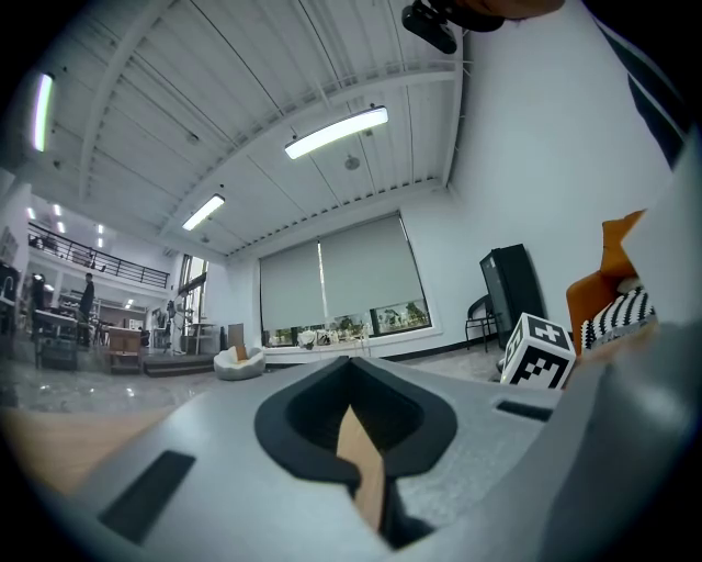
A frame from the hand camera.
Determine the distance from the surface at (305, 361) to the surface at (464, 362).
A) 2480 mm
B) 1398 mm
A
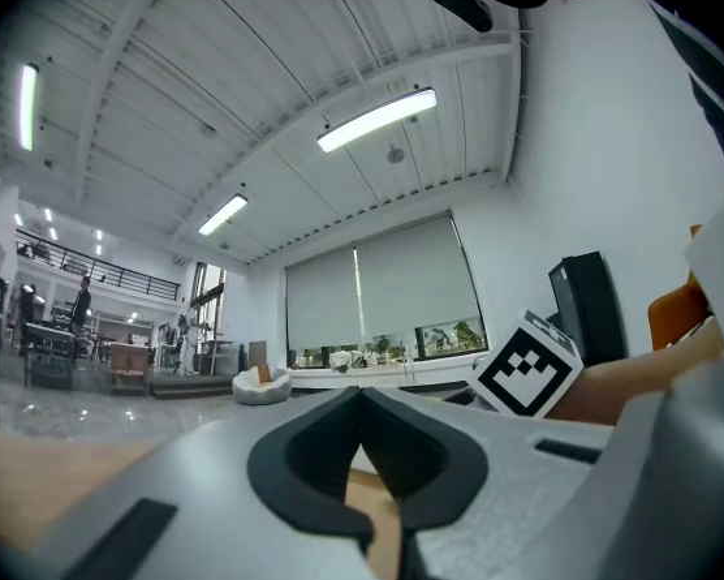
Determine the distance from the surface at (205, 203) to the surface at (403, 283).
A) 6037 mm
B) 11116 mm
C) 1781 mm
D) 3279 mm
D
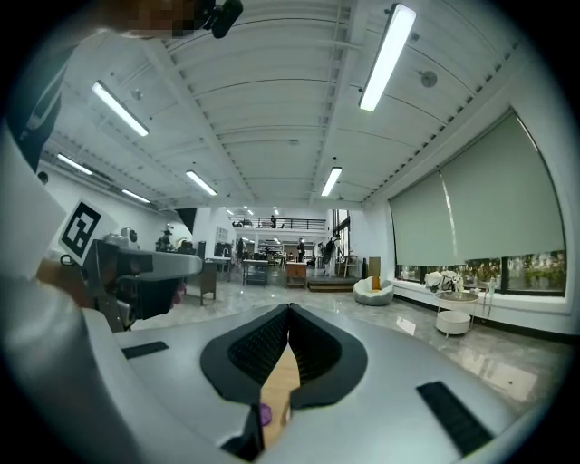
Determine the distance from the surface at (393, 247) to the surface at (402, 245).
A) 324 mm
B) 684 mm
A
